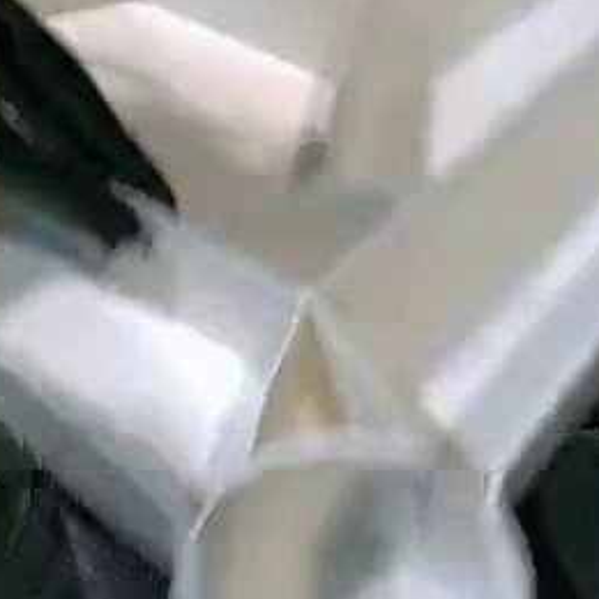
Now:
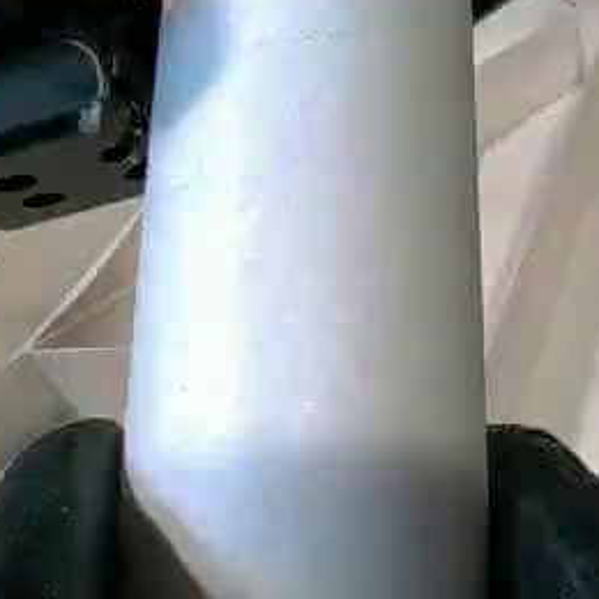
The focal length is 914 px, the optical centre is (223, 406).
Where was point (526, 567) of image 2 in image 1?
on the gripper
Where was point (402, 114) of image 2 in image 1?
out of view
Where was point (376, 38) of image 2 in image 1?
out of view
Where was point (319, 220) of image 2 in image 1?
out of view
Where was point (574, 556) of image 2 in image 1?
on the gripper
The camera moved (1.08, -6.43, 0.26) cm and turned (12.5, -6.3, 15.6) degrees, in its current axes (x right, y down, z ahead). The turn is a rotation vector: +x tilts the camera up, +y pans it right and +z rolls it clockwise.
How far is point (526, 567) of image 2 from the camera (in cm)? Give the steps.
Match in image 1: it moves with the camera, so can't triangulate
Depth: about 8.4 cm
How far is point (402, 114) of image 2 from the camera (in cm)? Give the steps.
Match in image 1: out of view, so can't triangulate
Depth: about 9.7 cm
